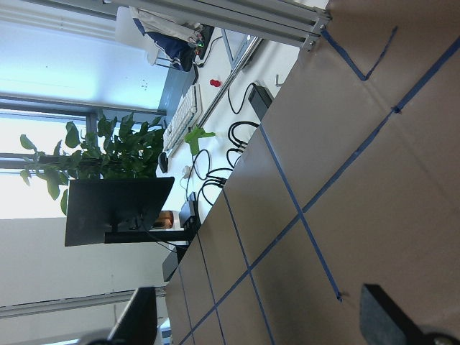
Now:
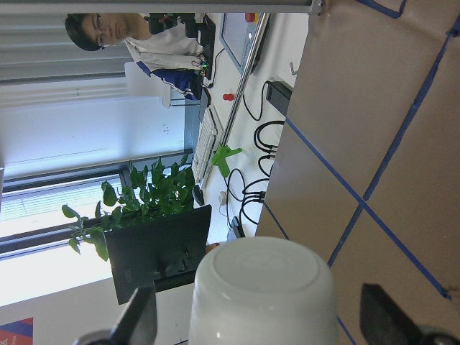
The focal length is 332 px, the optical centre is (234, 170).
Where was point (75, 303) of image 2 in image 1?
[15, 234]
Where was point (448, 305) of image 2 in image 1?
[339, 305]
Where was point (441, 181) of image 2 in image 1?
[359, 215]
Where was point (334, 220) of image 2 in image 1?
[276, 220]
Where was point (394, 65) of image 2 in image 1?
[351, 116]
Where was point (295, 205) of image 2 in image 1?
[248, 200]
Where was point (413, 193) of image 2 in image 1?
[338, 217]
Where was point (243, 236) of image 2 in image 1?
[196, 211]
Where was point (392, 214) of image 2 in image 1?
[319, 229]
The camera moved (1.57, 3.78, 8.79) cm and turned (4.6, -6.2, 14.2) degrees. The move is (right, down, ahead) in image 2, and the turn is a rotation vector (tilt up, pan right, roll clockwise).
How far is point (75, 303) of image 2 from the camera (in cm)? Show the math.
Match in image 1: (15, 234)
Lens distortion: small
Without the rotation = (15, 234) rotated by (-4.6, 6.2, -14.2) degrees = (83, 303)
Parallax in x = 83 − 75 = 8 px, too small to triangulate
Estimated depth ≈ 240.5 cm
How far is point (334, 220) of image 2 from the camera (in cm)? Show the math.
Match in image 1: (276, 220)
Lens distortion: small
Without the rotation = (276, 220) rotated by (-4.6, 6.2, -14.2) degrees = (329, 232)
Parallax in y = 232 − 220 = 12 px
Pixels from centre = 232 − 170 = 62 px
Depth = (focal length × move down − pixels from centre × move ahead) ÷ parallax = (332 × 3.78 − 62 × 8.79) ÷ 12 = (1254.96 − 544.98) ÷ 12 = 709.98 ÷ 12 = 59.2 cm
